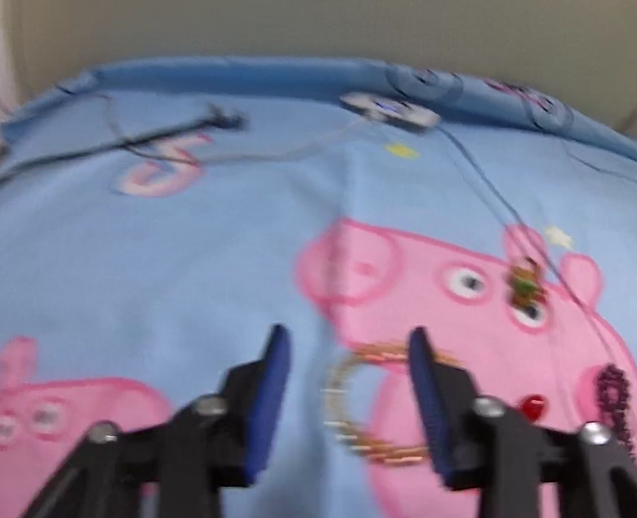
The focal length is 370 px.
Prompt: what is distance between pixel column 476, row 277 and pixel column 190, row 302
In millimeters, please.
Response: 166

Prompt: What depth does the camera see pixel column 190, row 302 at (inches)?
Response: 7.4

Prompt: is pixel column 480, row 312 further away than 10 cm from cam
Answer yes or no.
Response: yes

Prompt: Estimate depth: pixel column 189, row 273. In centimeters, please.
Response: 20.1

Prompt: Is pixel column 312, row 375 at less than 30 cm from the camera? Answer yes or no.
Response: yes

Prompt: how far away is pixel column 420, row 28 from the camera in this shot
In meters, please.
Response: 0.335

